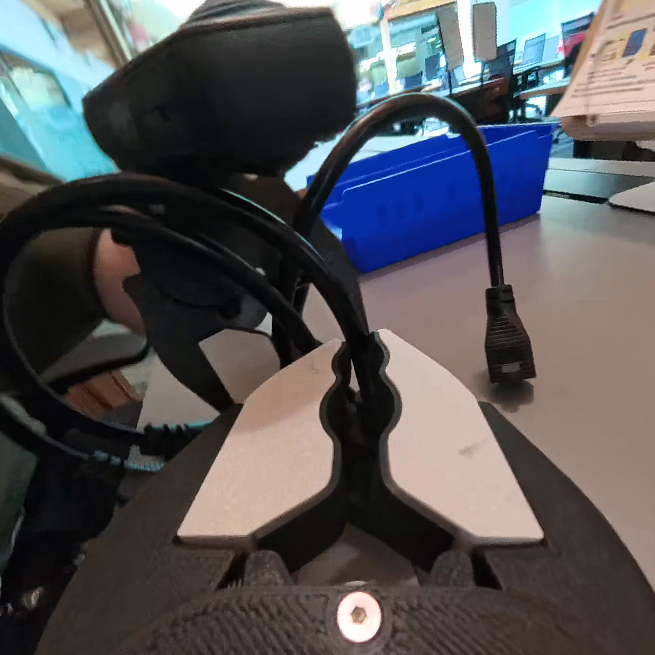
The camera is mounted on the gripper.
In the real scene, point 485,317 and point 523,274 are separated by 0.09 m, point to point.
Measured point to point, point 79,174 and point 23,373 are 6.32 m apart.
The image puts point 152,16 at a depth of 5.30 m.
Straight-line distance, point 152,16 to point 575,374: 6.83 m.
